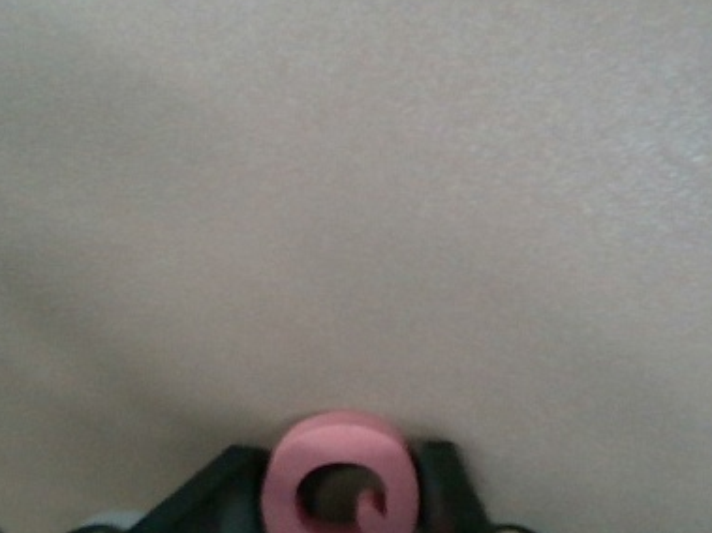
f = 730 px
Distance of the spot at pixel (27, 455) from camera < 10 centimeters? no
How far into the scene is the spot at pixel (543, 96), counting from the camera in centimeters? Reply in plain English. From the viewpoint of this photo, the spot at pixel (543, 96) is 14.5 centimeters away.
i need the depth for the spot at pixel (371, 184)
[centimeters] Reply in plain English. The spot at pixel (371, 184) has a depth from the camera of 14.7 centimeters.
Depth estimate for the spot at pixel (356, 2), please. [centimeters] Reply in plain English. The spot at pixel (356, 2) appears at a camera distance of 14.0 centimeters.
What depth does the camera see the spot at pixel (530, 25) at in centimeters? Reply in plain English. Looking through the camera, the spot at pixel (530, 25) is about 14.2 centimeters away.
